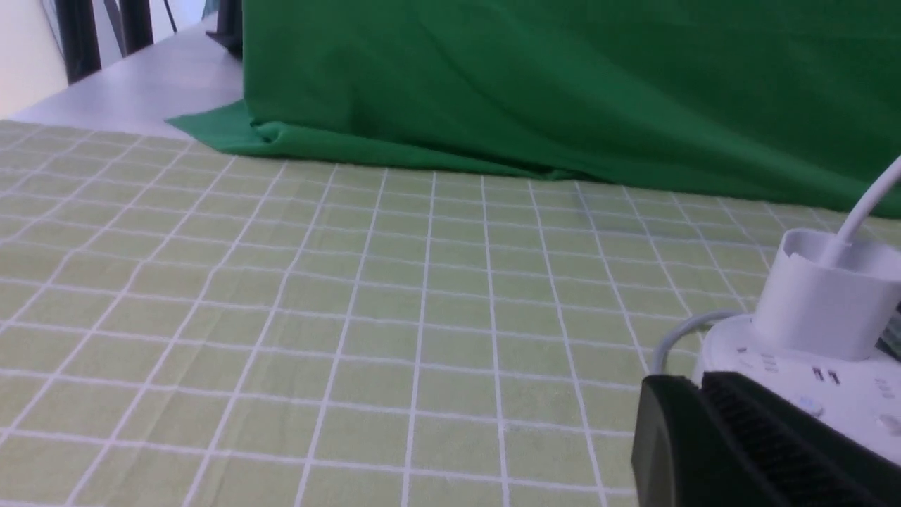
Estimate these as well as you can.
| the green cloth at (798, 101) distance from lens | 62 centimeters |
